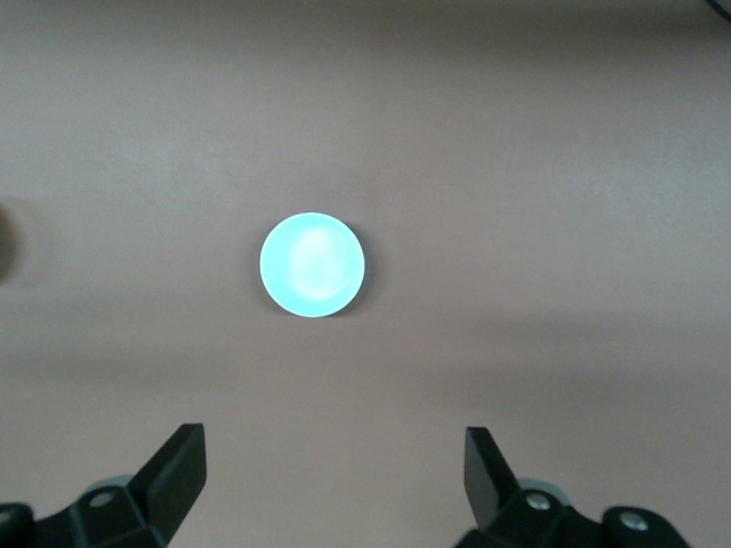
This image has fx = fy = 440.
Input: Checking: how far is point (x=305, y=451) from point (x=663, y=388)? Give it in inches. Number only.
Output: 18.3
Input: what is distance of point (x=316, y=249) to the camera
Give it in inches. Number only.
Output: 21.4
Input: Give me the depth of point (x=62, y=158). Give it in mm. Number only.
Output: 546
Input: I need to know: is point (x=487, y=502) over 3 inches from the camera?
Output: Yes.
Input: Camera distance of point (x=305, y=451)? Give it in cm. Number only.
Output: 58.0
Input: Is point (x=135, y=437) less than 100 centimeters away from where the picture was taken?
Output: Yes.
